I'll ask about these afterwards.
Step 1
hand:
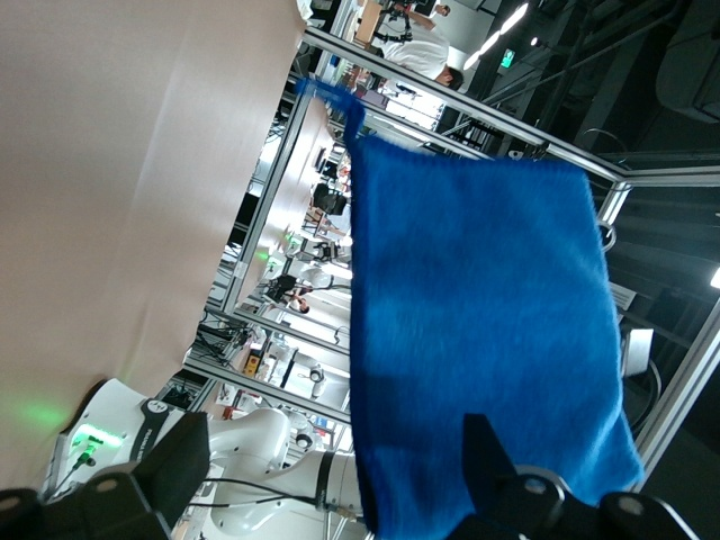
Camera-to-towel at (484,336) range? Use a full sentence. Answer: The range from the camera to the towel at (484,336) is 17.5 centimeters.
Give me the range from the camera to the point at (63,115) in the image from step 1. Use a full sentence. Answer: In camera coordinates, the point at (63,115) in the image from step 1 has a depth of 45.9 centimeters.
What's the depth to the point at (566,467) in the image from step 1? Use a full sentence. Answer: Along the camera's viewing axis, the point at (566,467) in the image from step 1 is 16.4 centimeters out.
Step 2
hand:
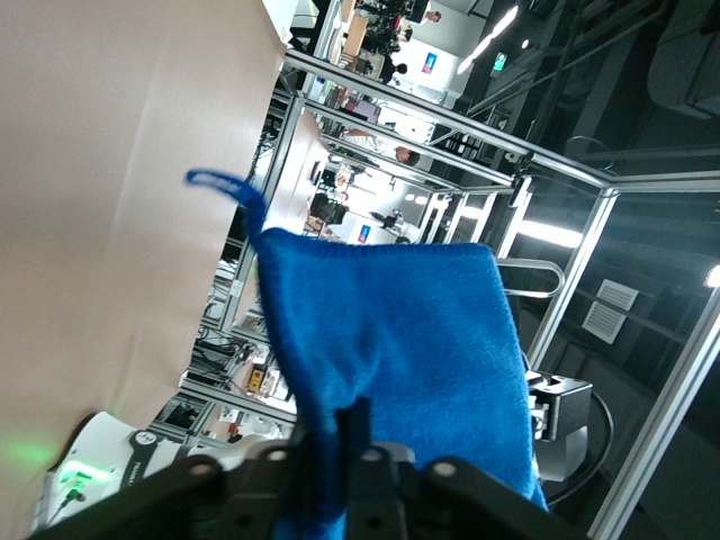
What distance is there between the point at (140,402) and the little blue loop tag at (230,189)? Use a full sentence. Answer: The distance from the point at (140,402) to the little blue loop tag at (230,189) is 114.2 centimeters.
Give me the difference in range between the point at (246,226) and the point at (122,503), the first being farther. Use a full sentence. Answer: From the camera, the point at (246,226) is more distant than the point at (122,503) by 7.2 centimeters.
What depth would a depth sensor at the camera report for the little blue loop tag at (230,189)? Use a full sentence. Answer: The little blue loop tag at (230,189) lies at roughly 18.4 centimeters from the camera.
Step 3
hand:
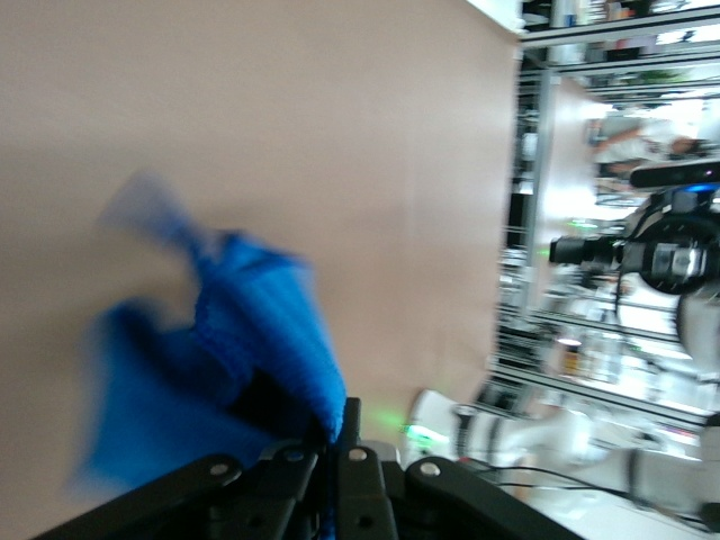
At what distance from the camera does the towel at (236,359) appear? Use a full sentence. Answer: From the lens, the towel at (236,359) is about 20.6 centimeters away.
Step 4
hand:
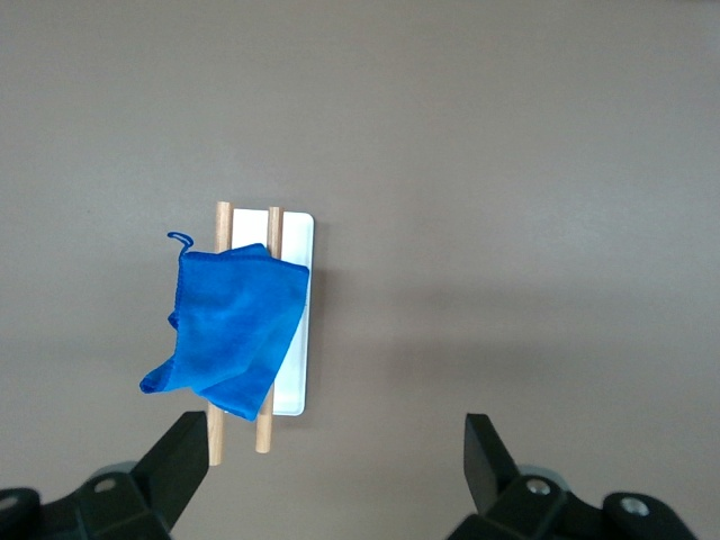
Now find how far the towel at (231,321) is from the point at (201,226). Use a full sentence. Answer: Going straight from the point at (201,226) to the towel at (231,321) covers 20.2 centimeters.
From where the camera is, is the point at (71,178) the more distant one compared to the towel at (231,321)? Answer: Yes.
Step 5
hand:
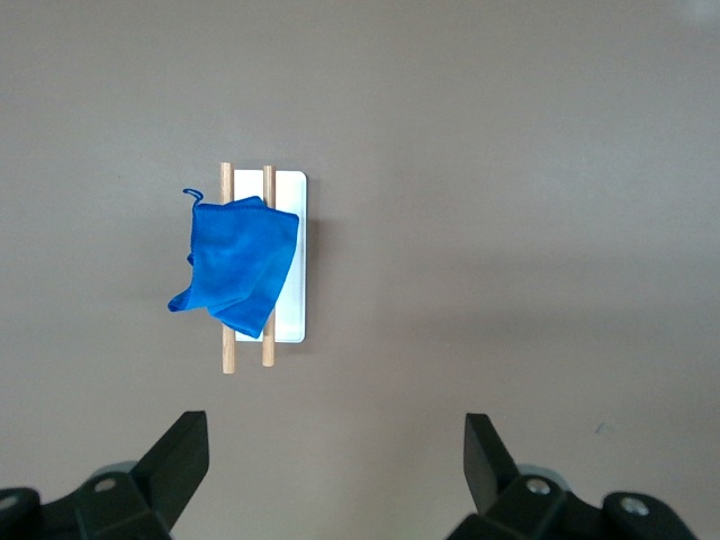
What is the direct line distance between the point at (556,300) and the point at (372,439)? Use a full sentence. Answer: The 3D distance between the point at (556,300) and the point at (372,439) comes to 34.0 centimeters.
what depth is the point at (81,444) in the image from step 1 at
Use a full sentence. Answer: The distance between the lens and the point at (81,444) in the image from step 1 is 77.4 centimeters.
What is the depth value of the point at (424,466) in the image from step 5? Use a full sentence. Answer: Relative to the camera, the point at (424,466) in the image from step 5 sits at a depth of 66.3 centimeters.
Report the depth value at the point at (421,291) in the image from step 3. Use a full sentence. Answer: Along the camera's viewing axis, the point at (421,291) in the image from step 3 is 101.9 centimeters out.
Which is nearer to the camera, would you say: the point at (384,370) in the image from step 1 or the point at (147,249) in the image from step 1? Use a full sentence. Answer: Weighing the point at (384,370) in the image from step 1 against the point at (147,249) in the image from step 1 for camera distance, the nearer is the point at (384,370) in the image from step 1.
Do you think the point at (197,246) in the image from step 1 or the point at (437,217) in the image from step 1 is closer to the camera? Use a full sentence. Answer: Of the point at (197,246) in the image from step 1 and the point at (437,217) in the image from step 1, the one in front from the camera's view is the point at (437,217) in the image from step 1.
